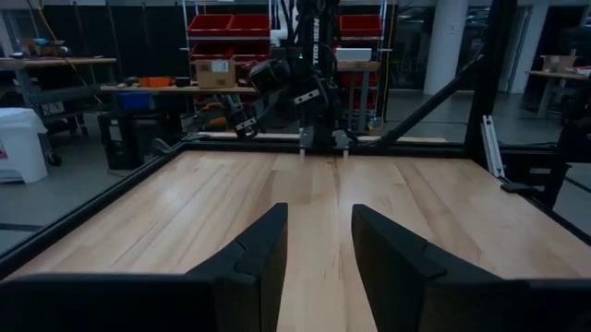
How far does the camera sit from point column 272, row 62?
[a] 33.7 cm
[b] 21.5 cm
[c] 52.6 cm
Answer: c
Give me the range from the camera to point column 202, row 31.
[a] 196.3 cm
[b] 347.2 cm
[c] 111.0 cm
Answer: b
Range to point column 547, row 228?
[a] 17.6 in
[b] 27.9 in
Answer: a
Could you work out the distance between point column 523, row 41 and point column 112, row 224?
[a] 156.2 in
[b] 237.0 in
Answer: b
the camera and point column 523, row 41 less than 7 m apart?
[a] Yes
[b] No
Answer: a
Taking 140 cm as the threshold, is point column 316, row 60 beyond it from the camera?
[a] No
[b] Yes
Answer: a
